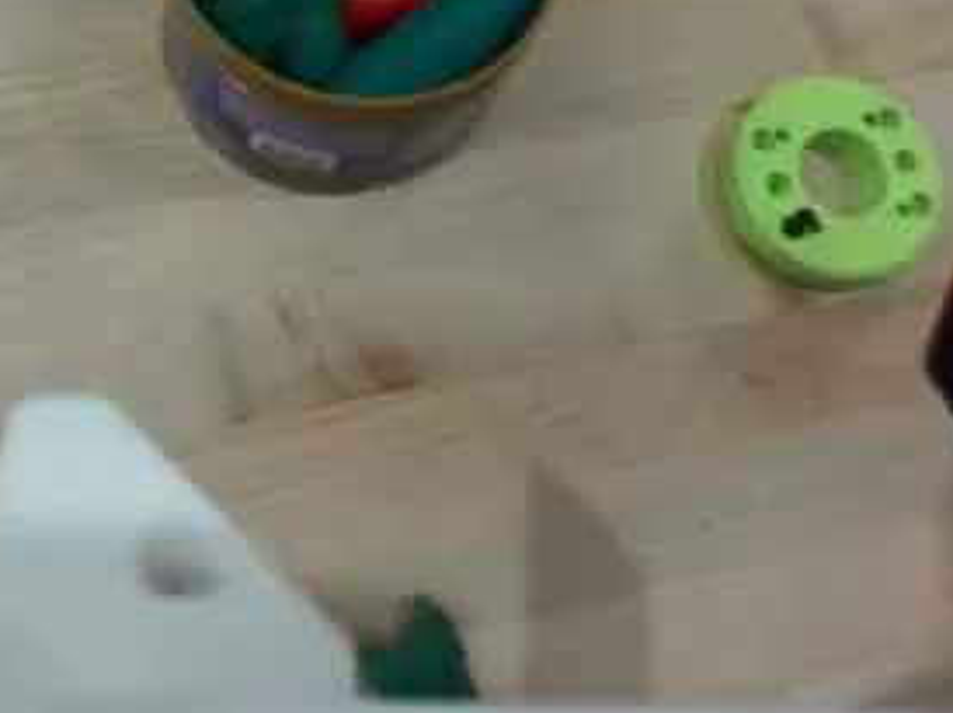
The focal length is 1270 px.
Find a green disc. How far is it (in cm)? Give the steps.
Pixel: (826, 182)
Edge pixels: (752, 104), (910, 261)
Apparent size = sqrt((910 - 752)**2 + (261 - 104)**2) = 223 px
True size ~ 8.7 cm
Distance = focal length * true size / apparent size = 1270 * 8.7 / 223 = 49.5 cm
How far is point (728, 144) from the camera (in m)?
0.517
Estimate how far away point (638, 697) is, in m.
0.453
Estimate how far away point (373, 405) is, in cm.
47.4
